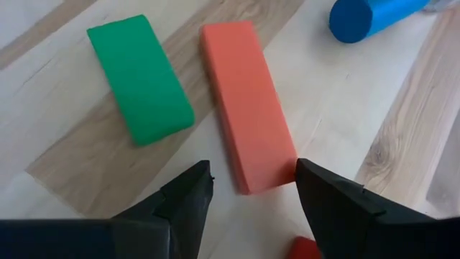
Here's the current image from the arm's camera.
(1) Which way should I push the red bar to get it farther from the green block @ (140, 79): left or right, from the camera's view?
Solution: Right.
(2) When the wrist drifts left in the image from above the green block @ (140, 79), is it going away from or toward the red bar?
Solution: Away from.
(3) If you pull the blue cylinder @ (377, 17) toward the centre of the photo, on which side of it are you, left or right?
Solution: Left.
